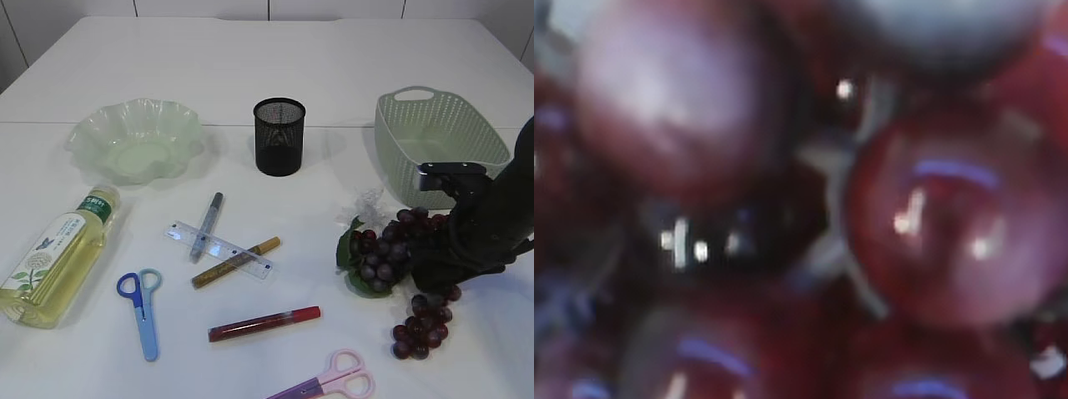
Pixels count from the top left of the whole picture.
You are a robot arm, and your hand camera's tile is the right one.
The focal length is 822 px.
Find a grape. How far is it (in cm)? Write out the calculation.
Location: (939, 287)
Opposite edges: (961, 103), (961, 327)
Size in the image = 327 − 103 = 224 px
Actual size ≈ 2.4 cm
Distance = focal length × actual size ÷ size in the image = 822 × 2.4 ÷ 224 = 8.8 cm
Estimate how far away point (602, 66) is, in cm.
8.9
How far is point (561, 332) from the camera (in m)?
0.101
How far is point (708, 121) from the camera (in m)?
0.087
